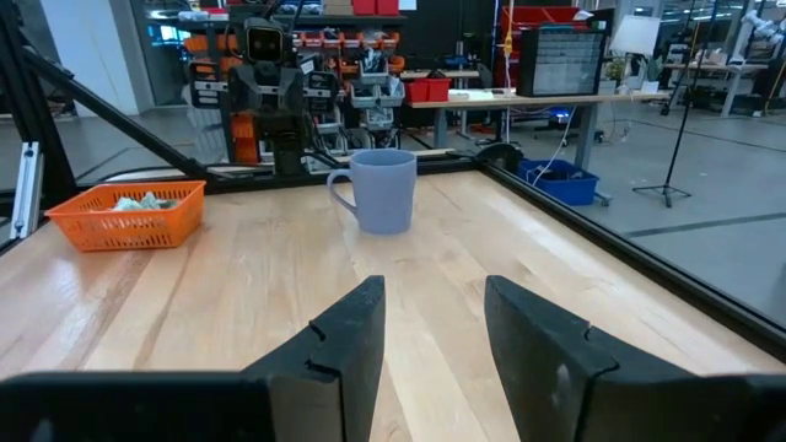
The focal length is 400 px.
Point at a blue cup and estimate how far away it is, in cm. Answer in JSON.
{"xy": [381, 173], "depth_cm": 48.4}
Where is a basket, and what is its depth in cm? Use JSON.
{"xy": [100, 228], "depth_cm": 47.7}
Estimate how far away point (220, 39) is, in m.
2.338
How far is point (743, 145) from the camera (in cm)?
429.2
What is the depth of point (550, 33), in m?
2.313
